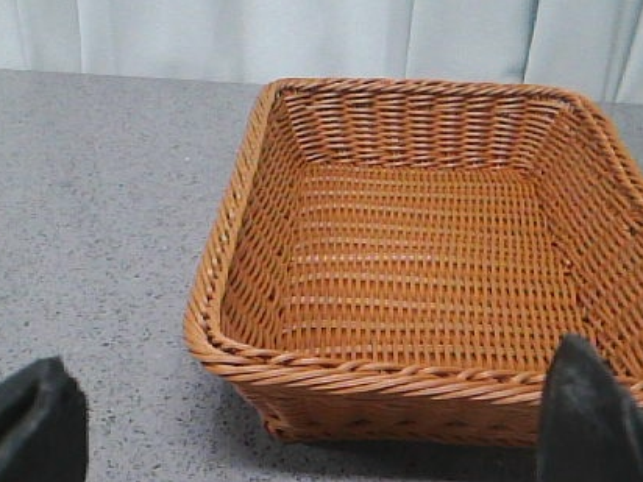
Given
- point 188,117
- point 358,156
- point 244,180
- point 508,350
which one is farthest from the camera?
point 188,117

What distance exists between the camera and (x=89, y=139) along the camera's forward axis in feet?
2.079

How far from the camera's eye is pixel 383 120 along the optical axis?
57.8cm

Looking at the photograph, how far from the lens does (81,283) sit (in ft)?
1.497

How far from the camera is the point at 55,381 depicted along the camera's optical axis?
9.6 centimetres

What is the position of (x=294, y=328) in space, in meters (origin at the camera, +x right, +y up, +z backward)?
(-0.015, -0.047, -0.412)

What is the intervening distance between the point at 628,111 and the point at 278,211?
1.399 ft

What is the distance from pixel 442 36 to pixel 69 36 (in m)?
0.356

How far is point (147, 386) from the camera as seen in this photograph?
382 mm

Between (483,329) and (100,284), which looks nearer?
(483,329)

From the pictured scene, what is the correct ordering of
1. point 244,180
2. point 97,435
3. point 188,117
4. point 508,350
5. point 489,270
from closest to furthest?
point 97,435 < point 508,350 < point 244,180 < point 489,270 < point 188,117

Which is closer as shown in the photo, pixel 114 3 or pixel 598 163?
pixel 598 163

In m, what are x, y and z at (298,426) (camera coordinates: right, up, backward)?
(-0.010, -0.082, -0.339)

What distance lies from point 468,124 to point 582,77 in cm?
22.8

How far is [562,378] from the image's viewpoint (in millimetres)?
103

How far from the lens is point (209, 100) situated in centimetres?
72.1

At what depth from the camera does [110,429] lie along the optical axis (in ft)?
1.168

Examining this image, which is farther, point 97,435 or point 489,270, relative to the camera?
point 489,270

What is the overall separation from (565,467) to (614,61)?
71.1cm

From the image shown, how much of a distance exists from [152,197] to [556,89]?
30.6 centimetres

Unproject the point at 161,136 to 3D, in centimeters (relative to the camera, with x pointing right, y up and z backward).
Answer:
(-13.4, 8.8, -64.6)

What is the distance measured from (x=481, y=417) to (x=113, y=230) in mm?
292

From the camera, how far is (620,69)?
73.9 centimetres
